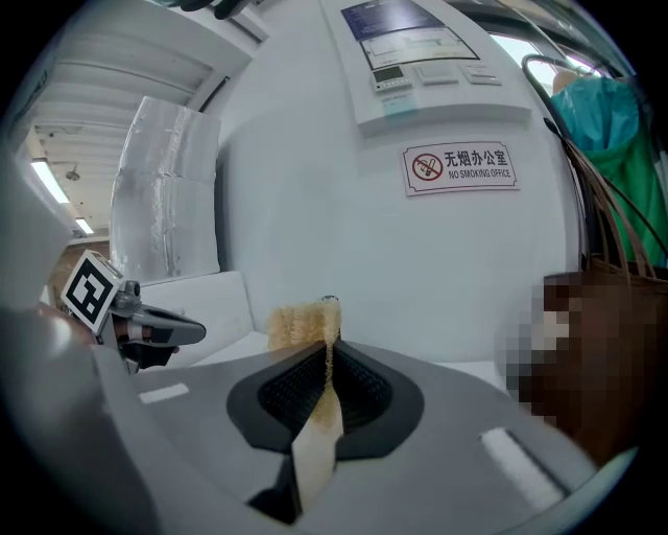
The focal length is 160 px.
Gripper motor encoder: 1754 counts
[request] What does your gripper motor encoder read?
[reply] My gripper motor encoder reads 1754 counts.
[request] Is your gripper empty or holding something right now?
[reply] Holding something.
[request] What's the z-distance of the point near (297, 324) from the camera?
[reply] 0.119 m
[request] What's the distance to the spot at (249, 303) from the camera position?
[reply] 0.545 m
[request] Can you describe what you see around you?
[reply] I see a pale wall with a no-smoking sign in Chinese and English, and a panel mounted above it. A tan bristled brush with a pale handle is at my gripper, and a second gripper-like device with a black-and-white square marker is on the left. On the right are a dark brown bag and some green and blue material, and part of that side is pixelated.
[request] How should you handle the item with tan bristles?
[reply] I should hold it firmly by its pale handle and avoid crushing the bristles.
